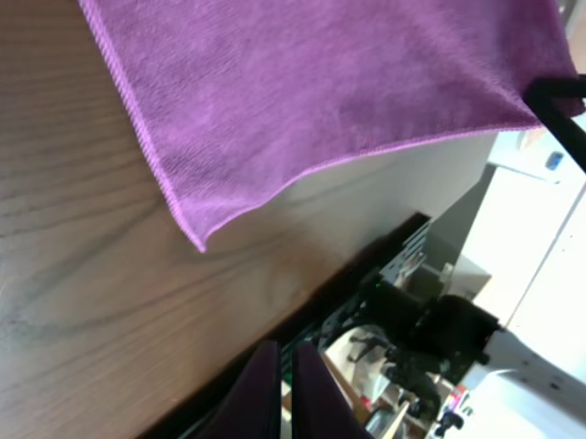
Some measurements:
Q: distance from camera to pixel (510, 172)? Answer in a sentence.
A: The picture puts pixel (510, 172) at a depth of 347 centimeters.
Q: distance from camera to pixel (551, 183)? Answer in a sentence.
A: The picture puts pixel (551, 183) at a depth of 335 centimeters.
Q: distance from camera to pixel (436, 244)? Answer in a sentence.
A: The picture puts pixel (436, 244) at a depth of 392 centimeters.
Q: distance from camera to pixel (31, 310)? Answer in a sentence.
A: The picture puts pixel (31, 310) at a depth of 19 centimeters.
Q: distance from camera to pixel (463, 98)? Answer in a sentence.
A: The picture puts pixel (463, 98) at a depth of 27 centimeters.
